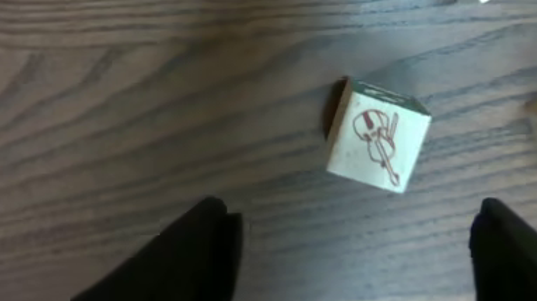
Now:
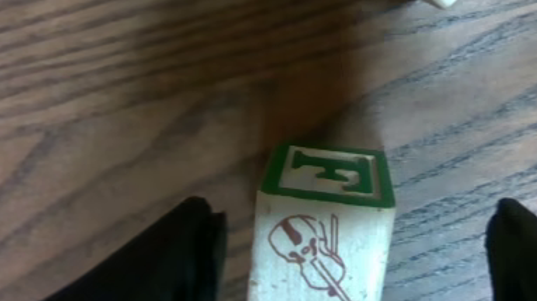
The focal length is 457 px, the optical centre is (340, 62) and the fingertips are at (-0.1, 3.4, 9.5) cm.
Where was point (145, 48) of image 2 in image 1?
out of view
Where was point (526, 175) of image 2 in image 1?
[503, 130]
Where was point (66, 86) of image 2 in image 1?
[215, 15]
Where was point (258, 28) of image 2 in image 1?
[354, 0]
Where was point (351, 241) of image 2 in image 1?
[402, 133]
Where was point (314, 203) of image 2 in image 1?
[385, 105]
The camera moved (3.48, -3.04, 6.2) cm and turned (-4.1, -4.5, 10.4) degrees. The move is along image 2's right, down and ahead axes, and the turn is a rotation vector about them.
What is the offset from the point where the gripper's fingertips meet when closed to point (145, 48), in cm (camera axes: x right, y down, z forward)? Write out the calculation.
In image 1: out of view, so can't triangulate
Estimated depth ≈ 12.0 cm
Right of the camera = (x − centre x) × depth ÷ focal length = (145 − 340) × 12.0 ÷ 457 = -5.1 cm
Down from the camera = (y − centre y) × depth ÷ focal length = (48 − 62) × 12.0 ÷ 457 = -0.4 cm
Offset = (right, down, depth) − fingertips = (-5.1, -0.4, 12.0) − (-0.1, 3.4, 9.5) = (-5.0, -3.8, 2.5) cm
Would the fingertips close on that exact spot? no
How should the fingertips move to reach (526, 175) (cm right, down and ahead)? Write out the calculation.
In image 1: (503, 130)
Lens distortion: small
Without the rotation = (503, 130) rotated by (4.1, 4.5, -10.4) degrees = (550, 64)
Shift in y = 64 − 175 = -111 px
Pixels from centre = 64 − 62 = 2 px
Depth = (focal length × move down − pixels from centre × move ahead) ÷ shift = (457 × (-3.04) − 2 × 6.2) ÷ (-111) = (-1389.28 − 12.4) ÷ (-111) = -1401.68 ÷ (-111) = 12.6 cm
Right of the camera = (x − centre x) × depth ÷ focal length = (526 − 340) × 12.6 ÷ 457 = 5.1 cm
Down from the camera = (y − centre y) × depth ÷ focal length = (175 − 62) × 12.6 ÷ 457 = 3.1 cm
Offset = (right, down, depth) − fingertips = (5.1, 3.1, 12.6) − (-0.1, 3.4, 9.5) = (5.2, -0.3, 3.1) cm
Would the fingertips close on that exact spot? no
